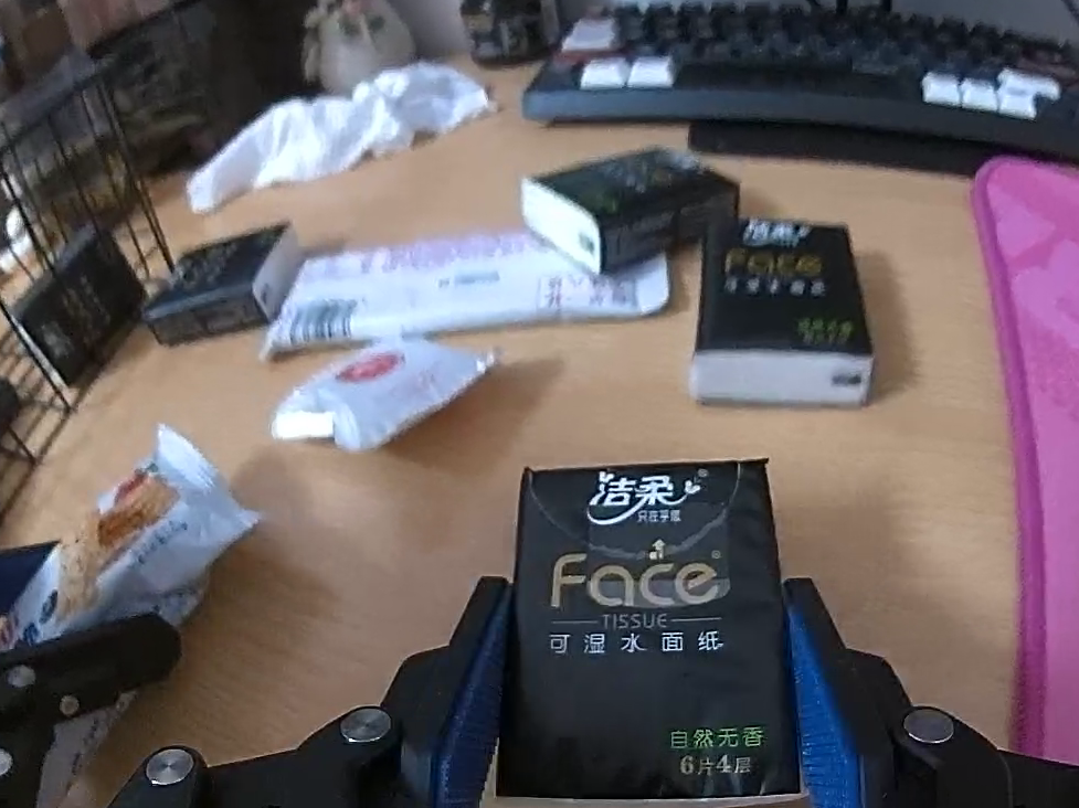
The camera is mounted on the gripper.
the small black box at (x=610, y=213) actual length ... 7.5 centimetres
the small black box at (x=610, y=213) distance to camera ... 21.7 centimetres
